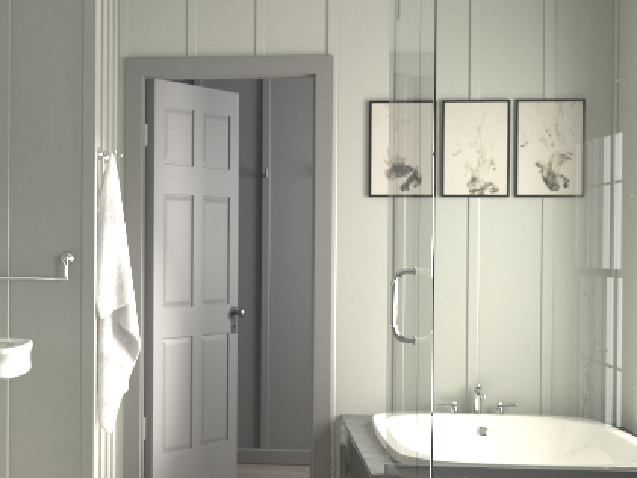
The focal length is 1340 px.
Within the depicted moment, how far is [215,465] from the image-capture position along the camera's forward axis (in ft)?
23.3

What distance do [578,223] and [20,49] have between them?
271 cm

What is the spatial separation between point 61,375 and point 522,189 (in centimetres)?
249

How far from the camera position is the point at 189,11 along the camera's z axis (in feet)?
21.5

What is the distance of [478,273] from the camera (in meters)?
3.73

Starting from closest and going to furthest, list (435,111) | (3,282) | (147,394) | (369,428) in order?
(435,111), (3,282), (369,428), (147,394)

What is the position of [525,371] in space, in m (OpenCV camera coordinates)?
(0.54, 0.35, 3.73)

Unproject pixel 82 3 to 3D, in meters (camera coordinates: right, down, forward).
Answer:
(-0.97, -0.98, 5.52)

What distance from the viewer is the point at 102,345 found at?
18.5ft

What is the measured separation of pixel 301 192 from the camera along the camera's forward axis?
25.9 ft

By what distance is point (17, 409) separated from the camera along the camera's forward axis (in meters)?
5.50

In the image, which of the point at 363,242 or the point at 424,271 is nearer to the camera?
the point at 424,271

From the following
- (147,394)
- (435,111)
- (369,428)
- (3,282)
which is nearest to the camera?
(435,111)

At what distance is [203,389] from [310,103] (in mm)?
1890

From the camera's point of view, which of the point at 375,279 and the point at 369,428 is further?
the point at 375,279

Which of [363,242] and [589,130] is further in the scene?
[363,242]

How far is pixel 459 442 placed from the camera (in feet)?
12.2

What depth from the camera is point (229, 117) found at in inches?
285

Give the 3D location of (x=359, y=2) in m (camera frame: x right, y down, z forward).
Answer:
(0.19, -1.14, 6.60)

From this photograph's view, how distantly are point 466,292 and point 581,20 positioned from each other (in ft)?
2.55

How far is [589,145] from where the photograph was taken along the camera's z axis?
3.74 metres

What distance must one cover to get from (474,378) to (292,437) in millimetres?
4272

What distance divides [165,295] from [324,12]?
1.58 m
